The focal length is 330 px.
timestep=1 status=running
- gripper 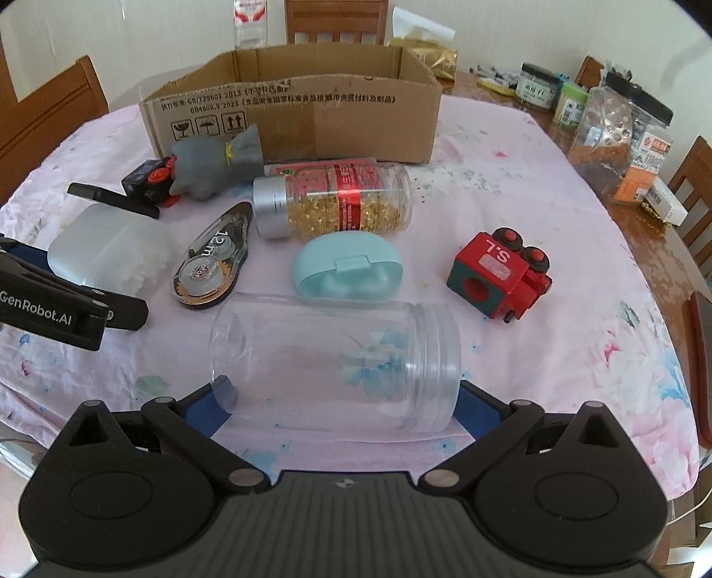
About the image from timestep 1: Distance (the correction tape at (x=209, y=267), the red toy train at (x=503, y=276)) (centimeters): 16.3
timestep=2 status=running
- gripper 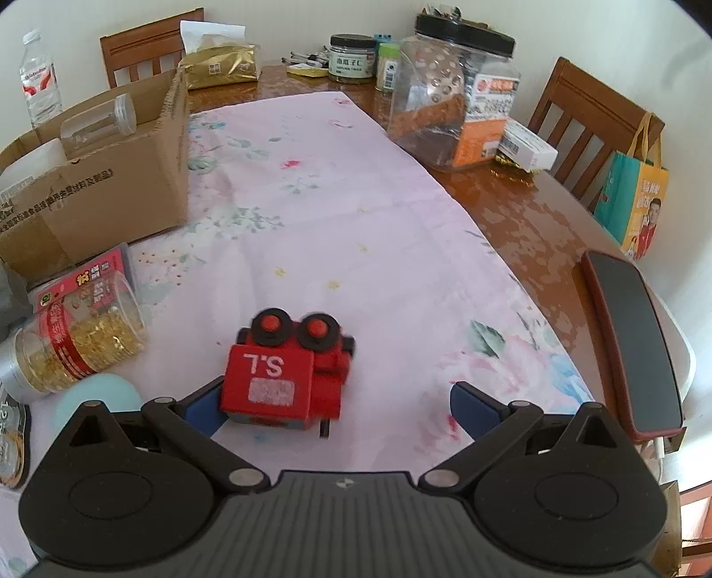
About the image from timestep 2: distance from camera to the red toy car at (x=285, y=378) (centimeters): 12.7
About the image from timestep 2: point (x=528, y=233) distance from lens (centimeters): 24.1
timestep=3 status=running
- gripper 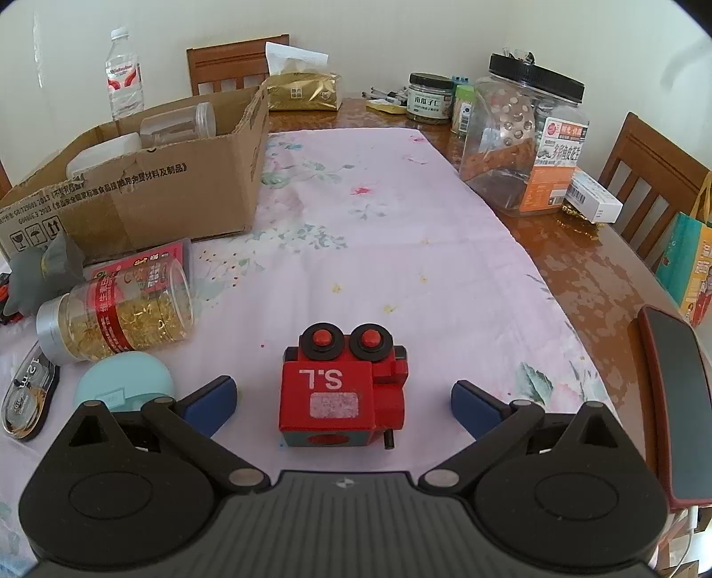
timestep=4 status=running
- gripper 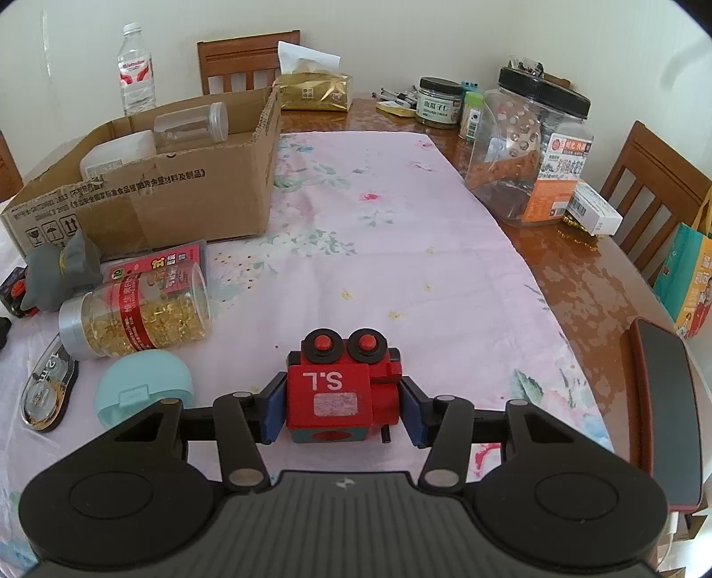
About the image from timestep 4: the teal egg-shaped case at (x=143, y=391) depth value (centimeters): 13.5
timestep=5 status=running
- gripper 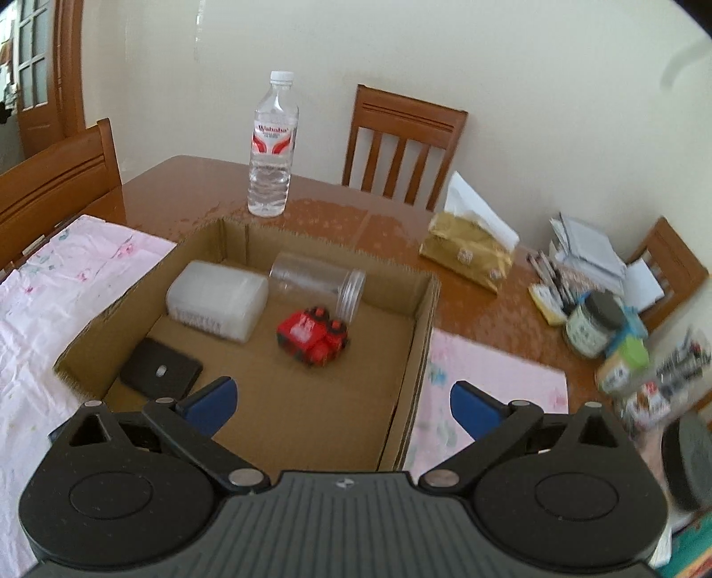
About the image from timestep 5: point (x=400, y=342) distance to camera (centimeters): 33.1
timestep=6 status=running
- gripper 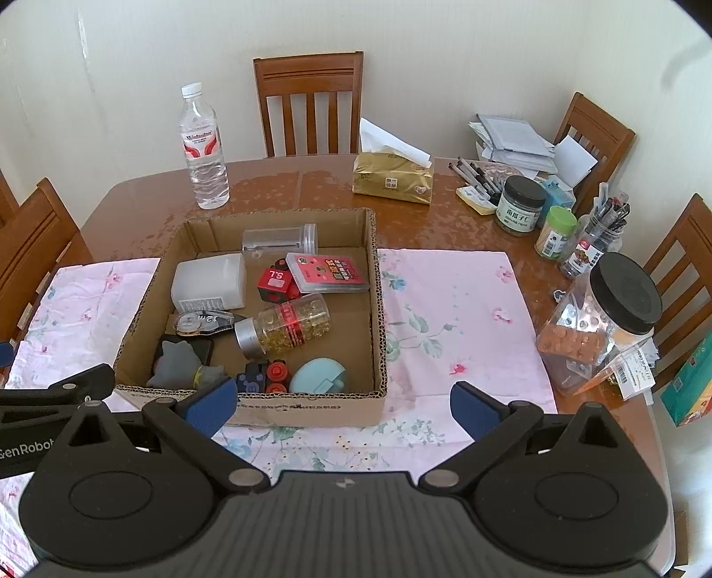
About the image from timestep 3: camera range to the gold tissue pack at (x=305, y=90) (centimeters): 45.7
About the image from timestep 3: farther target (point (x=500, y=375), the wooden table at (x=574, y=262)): wooden table at (x=574, y=262)
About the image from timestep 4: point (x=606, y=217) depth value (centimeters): 24.6
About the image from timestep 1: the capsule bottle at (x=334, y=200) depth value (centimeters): 17.8
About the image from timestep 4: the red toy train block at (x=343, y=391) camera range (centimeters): 12.2
